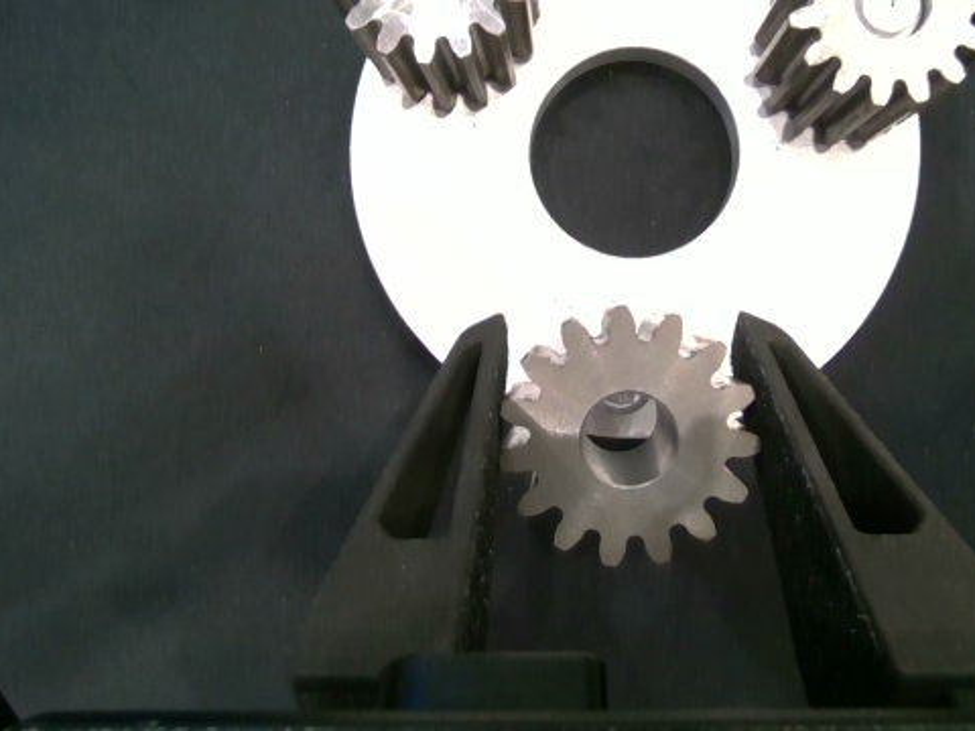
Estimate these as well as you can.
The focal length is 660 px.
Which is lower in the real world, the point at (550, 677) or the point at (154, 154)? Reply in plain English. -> The point at (154, 154) is lower.
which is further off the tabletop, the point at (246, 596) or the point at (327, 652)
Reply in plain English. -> The point at (327, 652) is higher.
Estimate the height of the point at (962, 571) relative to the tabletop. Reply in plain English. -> It's 0.095 metres up.
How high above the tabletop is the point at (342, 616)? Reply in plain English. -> Its height is 0.100 metres.
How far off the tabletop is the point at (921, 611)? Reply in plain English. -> It's 0.098 metres up.
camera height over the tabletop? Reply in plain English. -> The camera is at 0.166 metres.
